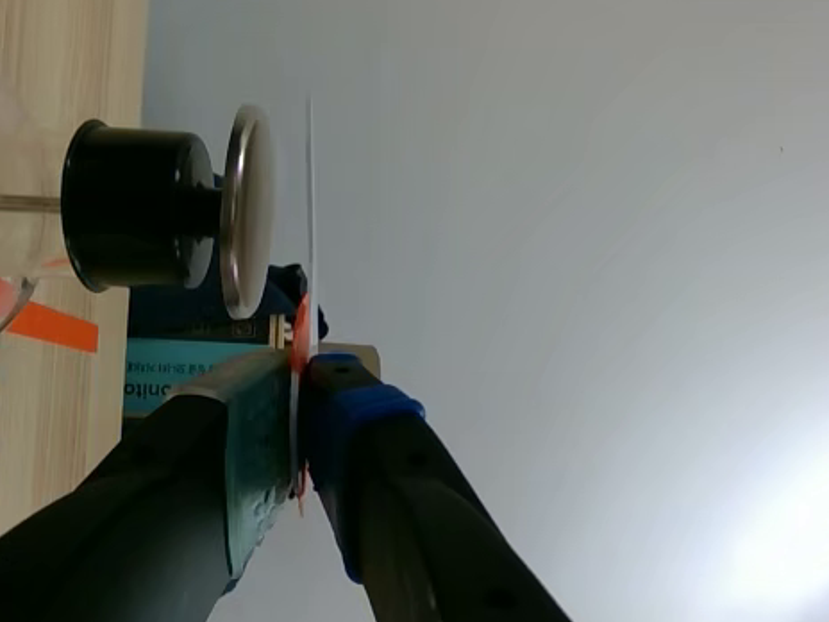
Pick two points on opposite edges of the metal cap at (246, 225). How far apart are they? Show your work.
Physical size ≈ 4.6 cm
Endpoints: (241, 319), (253, 107)
Size in pixels = √((253 − 241)² + (319 − 107)²) = 212 px
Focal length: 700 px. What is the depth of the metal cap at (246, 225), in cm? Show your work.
Distance from the camera = focal length × physical size ÷ size in pixels = 700 × 4.6 ÷ 212 = 15.2 cm
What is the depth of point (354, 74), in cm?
92.6
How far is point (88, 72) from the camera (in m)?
0.446
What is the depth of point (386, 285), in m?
1.116
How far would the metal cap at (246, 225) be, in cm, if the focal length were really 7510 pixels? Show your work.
Distance from the camera = focal length × physical size ÷ size in pixels = 7510 × 4.6 ÷ 212 = 163.0 cm
